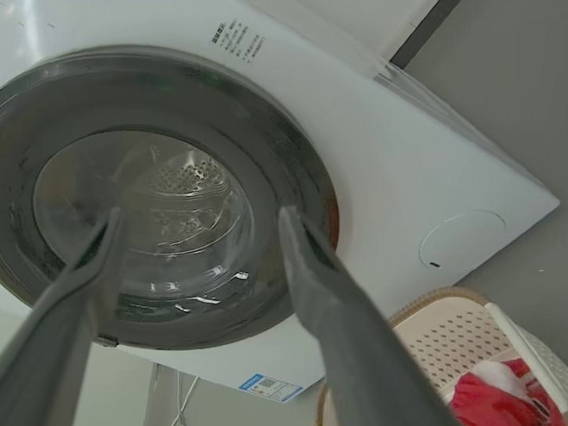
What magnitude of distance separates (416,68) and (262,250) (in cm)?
69.3

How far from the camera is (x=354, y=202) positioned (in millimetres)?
517

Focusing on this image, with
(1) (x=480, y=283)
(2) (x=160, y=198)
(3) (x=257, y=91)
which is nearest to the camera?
(3) (x=257, y=91)

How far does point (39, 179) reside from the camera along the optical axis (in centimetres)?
43.4

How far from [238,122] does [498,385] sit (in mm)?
404

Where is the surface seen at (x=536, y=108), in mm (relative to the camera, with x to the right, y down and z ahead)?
(391, -166, 687)

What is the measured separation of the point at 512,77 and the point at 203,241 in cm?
61.1

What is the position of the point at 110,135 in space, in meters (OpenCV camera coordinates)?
(-0.211, -0.096, 0.437)

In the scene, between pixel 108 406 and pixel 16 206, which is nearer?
pixel 16 206

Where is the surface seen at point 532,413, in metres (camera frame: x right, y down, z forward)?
(0.255, 0.208, 0.460)

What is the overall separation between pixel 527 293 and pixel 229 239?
40.6 cm

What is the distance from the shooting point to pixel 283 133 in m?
0.391

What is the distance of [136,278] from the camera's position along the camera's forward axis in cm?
59.8

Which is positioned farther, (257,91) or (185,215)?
(185,215)

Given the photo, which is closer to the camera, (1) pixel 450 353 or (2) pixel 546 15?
(1) pixel 450 353

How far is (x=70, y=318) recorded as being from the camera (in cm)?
7.4

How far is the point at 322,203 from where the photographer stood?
0.455 meters

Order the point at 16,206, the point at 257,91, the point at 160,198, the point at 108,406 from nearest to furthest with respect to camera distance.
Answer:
1. the point at 257,91
2. the point at 16,206
3. the point at 160,198
4. the point at 108,406

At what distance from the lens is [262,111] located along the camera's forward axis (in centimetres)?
37.3

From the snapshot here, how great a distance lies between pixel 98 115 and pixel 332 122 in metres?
0.253

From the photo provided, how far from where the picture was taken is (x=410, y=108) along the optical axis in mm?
444

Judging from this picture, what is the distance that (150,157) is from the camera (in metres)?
0.486

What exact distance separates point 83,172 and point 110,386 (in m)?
1.138
